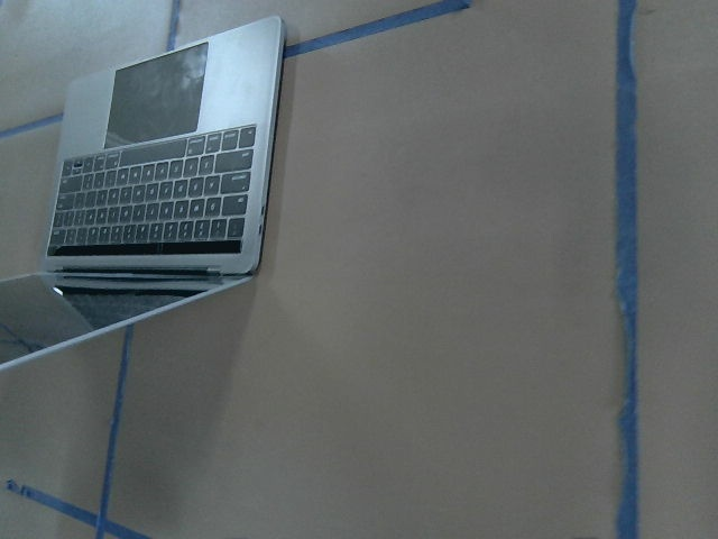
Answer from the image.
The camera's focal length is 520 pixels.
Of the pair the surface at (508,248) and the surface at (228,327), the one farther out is the surface at (228,327).
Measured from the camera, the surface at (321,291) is 14.2in away.
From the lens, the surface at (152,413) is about 16.9in away.
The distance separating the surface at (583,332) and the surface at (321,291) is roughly 6.7in.
